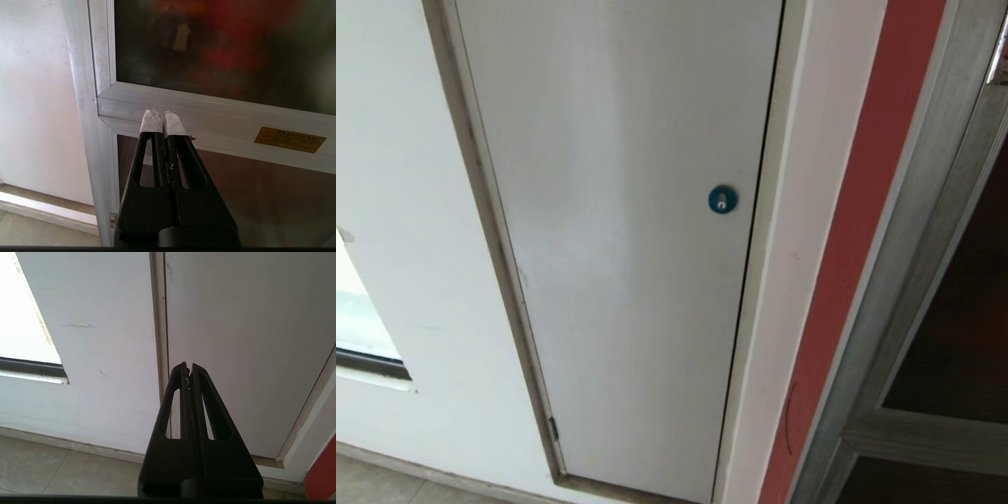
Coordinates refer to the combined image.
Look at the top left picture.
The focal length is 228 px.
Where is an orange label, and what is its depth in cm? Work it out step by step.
Pixel: (290, 139)
Edge pixels: (258, 134), (321, 145)
Size in the image = sqrt((321 - 258)^2 + (145 - 134)^2) = 64 px
True size ≈ 8.7 cm
Depth = focal length * true size / size in the image = 228 * 8.7 / 64 = 31.0 cm
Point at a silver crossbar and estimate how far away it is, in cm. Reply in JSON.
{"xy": [232, 119], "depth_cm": 33.1}
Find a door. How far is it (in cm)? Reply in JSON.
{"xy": [232, 46], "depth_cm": 27.3}
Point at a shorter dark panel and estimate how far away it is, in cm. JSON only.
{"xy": [249, 200], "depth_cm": 43.2}
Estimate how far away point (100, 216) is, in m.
0.618
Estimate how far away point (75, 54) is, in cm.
32.8
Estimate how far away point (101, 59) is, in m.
0.321
